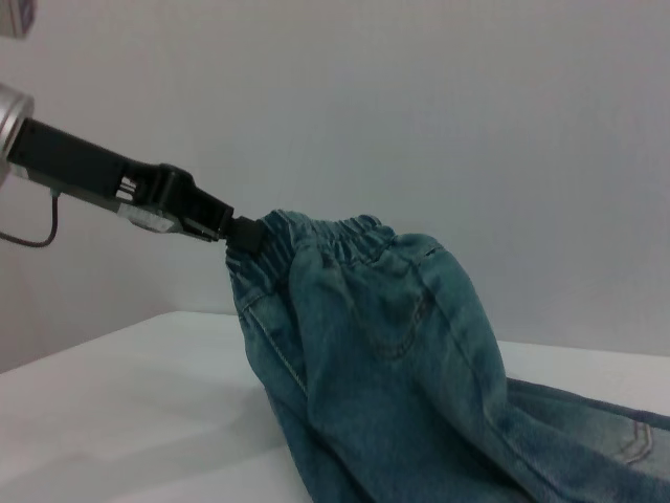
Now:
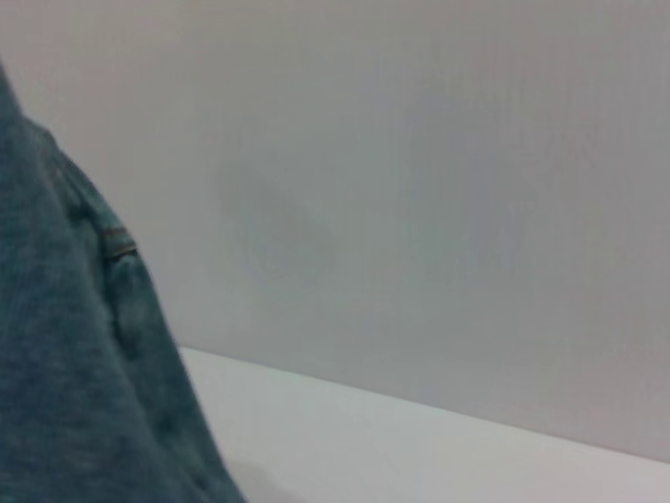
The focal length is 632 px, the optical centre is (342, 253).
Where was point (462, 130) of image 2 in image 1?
[620, 98]
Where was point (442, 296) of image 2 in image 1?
[620, 245]
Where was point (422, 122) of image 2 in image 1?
[583, 98]
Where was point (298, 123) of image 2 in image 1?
[476, 119]
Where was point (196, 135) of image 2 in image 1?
[393, 145]
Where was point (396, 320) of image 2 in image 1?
[580, 273]
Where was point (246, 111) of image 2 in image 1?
[432, 118]
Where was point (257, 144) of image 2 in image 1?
[443, 143]
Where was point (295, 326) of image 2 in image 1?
[489, 292]
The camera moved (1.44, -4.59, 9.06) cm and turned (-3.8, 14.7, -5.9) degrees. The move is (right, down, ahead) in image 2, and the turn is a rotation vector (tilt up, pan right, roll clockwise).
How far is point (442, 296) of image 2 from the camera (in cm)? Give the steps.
Same point in image 1: (620, 245)
Lens distortion: small
Corrected for the turn = (620, 245) rotated by (3.8, -14.7, 5.9) degrees = (445, 224)
Parallax in y = 224 - 296 = -72 px
Pixels from centre = 224 - 253 = -29 px
Depth = (focal length * move down - pixels from centre * move ahead) / parallax = (632 * (-4.59) - (-29) * 9.06) / (-72) = (-2900.88 - (-262.74)) / (-72) = -2638.14 / (-72) = 36.6 cm
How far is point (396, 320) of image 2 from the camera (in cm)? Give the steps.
Same point in image 1: (580, 273)
Lens distortion: small
Corrected for the turn = (580, 273) rotated by (3.8, -14.7, 5.9) degrees = (407, 246)
Parallax in y = 246 - 320 = -74 px
Pixels from centre = 246 - 253 = -7 px
Depth = (focal length * move down - pixels from centre * move ahead) / parallax = (632 * (-4.59) - (-7) * 9.06) / (-74) = (-2900.88 - (-63.42)) / (-74) = -2837.46 / (-74) = 38.3 cm
